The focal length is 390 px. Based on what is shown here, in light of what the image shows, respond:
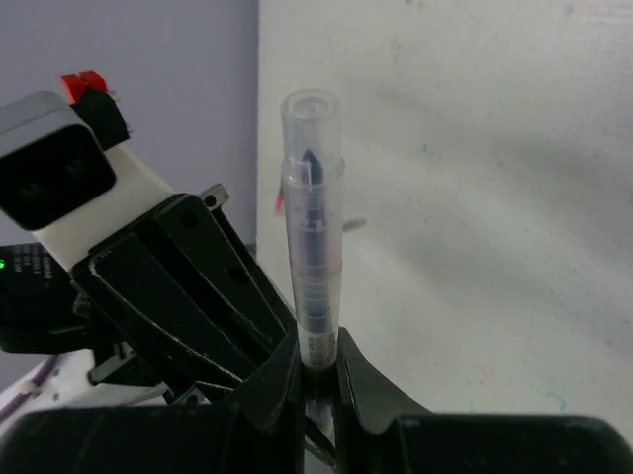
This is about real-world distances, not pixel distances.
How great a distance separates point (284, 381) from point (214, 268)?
9.1 cm

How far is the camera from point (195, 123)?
0.61m

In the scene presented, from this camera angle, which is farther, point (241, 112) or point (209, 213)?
point (241, 112)

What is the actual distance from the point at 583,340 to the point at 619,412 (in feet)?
0.15

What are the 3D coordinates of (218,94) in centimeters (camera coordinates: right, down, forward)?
(-16.6, -23.3, 60.4)

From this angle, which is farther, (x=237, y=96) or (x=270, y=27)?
(x=237, y=96)

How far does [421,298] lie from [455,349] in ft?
0.18

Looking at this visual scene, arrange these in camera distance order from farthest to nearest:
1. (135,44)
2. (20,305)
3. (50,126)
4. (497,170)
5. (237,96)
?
(237,96)
(135,44)
(497,170)
(20,305)
(50,126)

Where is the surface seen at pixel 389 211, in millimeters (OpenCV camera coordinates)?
(64, -31, 387)

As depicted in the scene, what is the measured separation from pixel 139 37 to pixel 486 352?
1.838 ft

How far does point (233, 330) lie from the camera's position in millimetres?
165

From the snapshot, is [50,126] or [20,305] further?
[20,305]

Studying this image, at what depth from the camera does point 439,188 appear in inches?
12.75

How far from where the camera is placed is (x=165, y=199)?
172 mm

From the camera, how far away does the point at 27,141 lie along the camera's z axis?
0.440ft

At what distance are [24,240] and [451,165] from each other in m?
0.60

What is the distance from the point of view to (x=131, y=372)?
0.28m

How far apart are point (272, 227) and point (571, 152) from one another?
1.630 ft

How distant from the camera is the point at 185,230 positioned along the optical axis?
0.16 m

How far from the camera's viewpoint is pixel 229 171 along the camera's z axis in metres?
0.69

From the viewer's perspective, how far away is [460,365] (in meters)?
0.35

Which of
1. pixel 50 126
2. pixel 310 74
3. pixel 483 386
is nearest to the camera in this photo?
pixel 50 126

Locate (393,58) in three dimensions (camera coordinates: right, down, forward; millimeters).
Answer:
(60, -162, 339)
